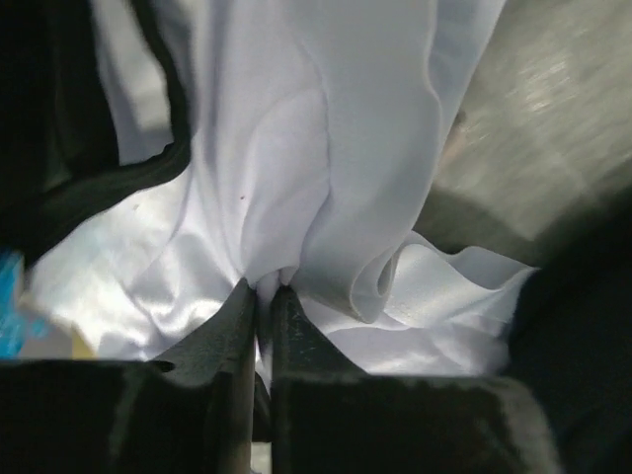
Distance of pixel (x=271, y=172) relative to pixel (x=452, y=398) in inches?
4.1
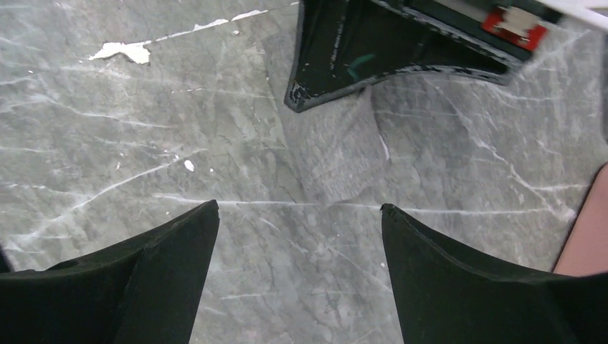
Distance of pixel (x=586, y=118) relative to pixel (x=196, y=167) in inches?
12.9
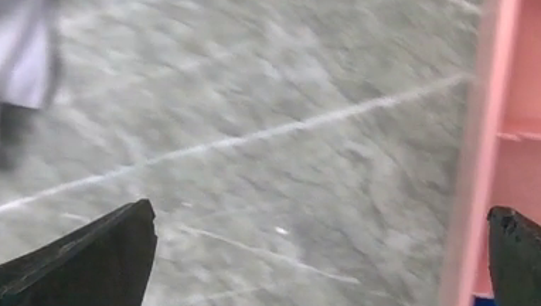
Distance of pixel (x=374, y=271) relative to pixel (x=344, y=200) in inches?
1.5
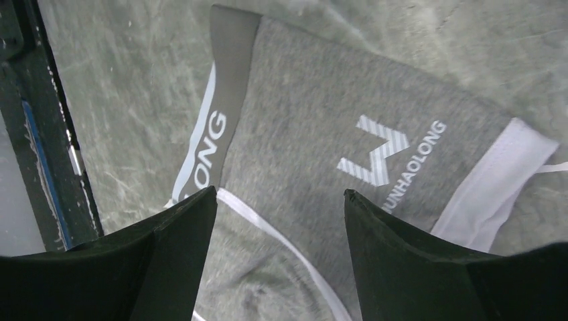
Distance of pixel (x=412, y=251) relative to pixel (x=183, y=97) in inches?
7.7
